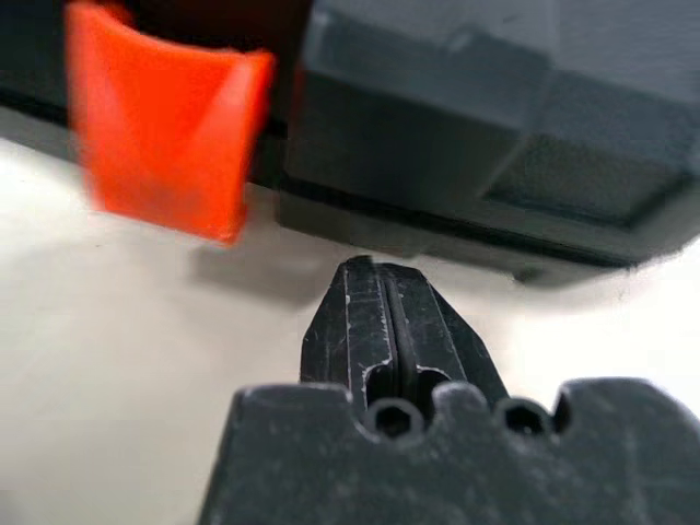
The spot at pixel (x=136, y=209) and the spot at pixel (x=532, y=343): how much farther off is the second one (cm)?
Depth difference is 4.5 centimetres.
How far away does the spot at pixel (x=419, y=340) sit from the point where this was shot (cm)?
The depth is 6.6 centimetres.
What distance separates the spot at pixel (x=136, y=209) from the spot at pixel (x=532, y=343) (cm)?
10.3 centimetres or so.
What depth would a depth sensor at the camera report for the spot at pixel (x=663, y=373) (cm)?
I'd say 12.6 centimetres.
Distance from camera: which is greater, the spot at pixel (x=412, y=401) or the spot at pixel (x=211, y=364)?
I'd go with the spot at pixel (x=211, y=364).
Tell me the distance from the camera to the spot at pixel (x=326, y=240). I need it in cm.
The camera is 11.5 centimetres from the spot at pixel (x=326, y=240).
